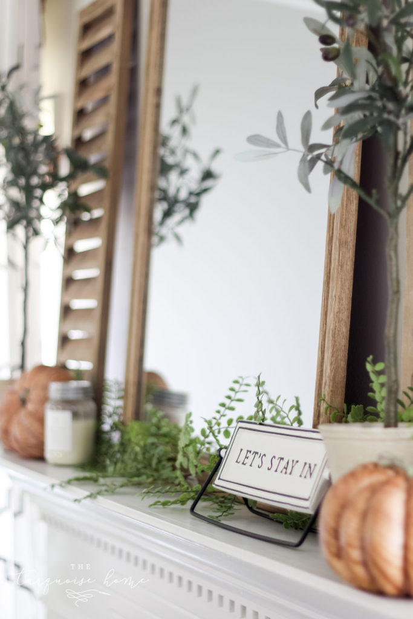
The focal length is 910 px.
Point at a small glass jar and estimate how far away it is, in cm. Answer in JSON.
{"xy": [70, 422], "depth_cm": 137.5}
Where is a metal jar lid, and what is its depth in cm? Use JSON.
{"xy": [71, 390], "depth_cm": 137.5}
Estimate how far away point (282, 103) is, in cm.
118.6
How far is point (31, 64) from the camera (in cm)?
184.6
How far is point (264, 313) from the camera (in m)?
1.193
